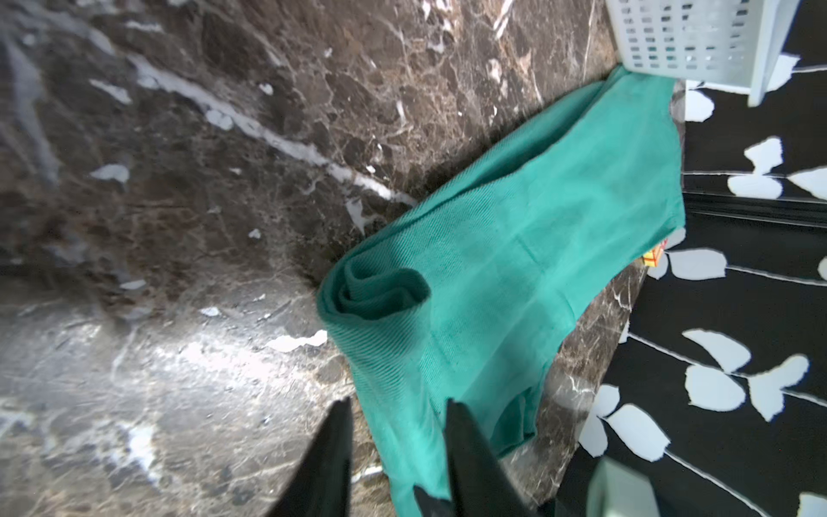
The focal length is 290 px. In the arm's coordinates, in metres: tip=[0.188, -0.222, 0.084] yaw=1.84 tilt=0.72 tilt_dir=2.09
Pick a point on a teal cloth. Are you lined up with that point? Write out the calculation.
Teal cloth: at (452, 304)
Going straight down, the gripper lands at: (316, 324)
Error right in the image: about 0.083 m
Error up in the image: about -0.010 m (measured in the arm's xy plane; from this camera angle, the point appears above the landing spot)
Image right, in the arm's axes = (cos(yaw), sin(yaw)) = (cos(1.84), sin(1.84)) = (-0.266, 0.964)
Image up, in the arm's axes = (-sin(yaw), cos(yaw)) = (-0.964, -0.266)
Move = error right * image right + error up * image up = 0.083 * (-0.266, 0.964) + (-0.010) * (-0.964, -0.266) = (-0.012, 0.083) m
Target = tip + move = (0.188, -0.222) + (-0.012, 0.083) = (0.176, -0.139) m
Length of the move = sqrt((-0.012)^2 + 0.083^2) = 0.084 m
Lined up (within 0.02 m)? 0.084 >= 0.02, so no
